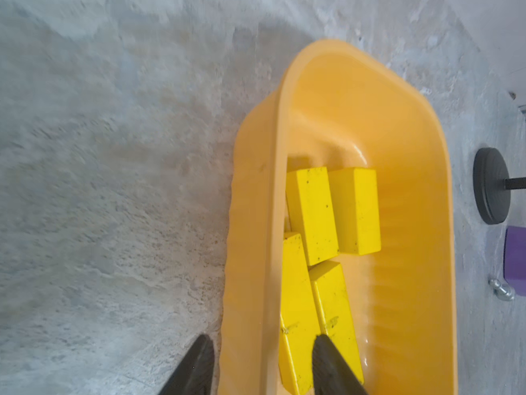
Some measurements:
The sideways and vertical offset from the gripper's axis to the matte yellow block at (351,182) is 6.0 centimetres to the right and 0.8 centimetres up.
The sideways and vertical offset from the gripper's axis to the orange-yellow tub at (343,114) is 5.7 centimetres to the right and 4.6 centimetres up.
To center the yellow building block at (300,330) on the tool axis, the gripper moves 2.2 centimetres to the right and 5.5 centimetres down.
